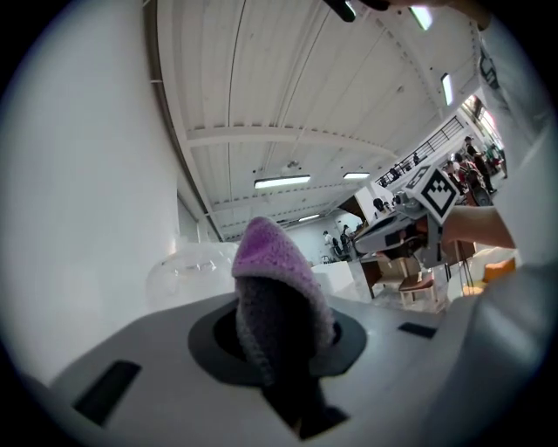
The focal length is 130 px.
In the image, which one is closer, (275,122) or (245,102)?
(245,102)

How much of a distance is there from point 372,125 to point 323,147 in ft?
3.737

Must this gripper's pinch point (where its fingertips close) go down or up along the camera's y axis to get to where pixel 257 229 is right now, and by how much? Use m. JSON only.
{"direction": "up", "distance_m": 0.048}

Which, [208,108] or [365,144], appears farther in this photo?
[365,144]

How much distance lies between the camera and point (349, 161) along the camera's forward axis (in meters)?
3.007

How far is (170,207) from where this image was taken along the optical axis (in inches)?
38.49

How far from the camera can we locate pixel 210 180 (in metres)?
2.151

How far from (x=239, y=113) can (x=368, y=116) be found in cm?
217.3

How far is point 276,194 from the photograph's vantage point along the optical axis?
3543 millimetres

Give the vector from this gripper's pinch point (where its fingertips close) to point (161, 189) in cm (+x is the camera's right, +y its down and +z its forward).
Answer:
(-95.1, -32.2, 73.1)

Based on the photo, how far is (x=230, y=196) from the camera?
2.872m

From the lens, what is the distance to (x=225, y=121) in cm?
128.9

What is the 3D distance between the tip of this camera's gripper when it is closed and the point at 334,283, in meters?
3.279

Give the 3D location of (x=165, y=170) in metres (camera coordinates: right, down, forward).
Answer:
(-1.036, -0.473, 0.939)

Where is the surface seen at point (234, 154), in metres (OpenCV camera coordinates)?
(-0.673, -1.042, 1.822)

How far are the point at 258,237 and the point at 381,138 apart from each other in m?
3.833

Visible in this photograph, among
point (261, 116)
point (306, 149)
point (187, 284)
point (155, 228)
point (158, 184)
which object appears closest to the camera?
point (187, 284)

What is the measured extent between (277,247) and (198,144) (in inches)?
68.28

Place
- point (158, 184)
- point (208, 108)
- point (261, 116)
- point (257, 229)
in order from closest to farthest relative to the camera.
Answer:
point (257, 229)
point (158, 184)
point (208, 108)
point (261, 116)

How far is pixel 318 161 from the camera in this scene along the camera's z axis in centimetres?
266.5

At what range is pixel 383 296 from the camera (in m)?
1.625

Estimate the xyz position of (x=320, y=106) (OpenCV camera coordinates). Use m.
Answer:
(0.588, -1.602, 1.429)

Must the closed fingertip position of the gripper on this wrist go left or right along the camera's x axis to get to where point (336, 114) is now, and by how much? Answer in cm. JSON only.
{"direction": "right", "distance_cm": 90.3}

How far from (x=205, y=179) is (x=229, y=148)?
758 mm

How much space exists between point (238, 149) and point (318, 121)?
1.304 metres

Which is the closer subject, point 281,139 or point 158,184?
point 158,184

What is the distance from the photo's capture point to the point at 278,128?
1596mm
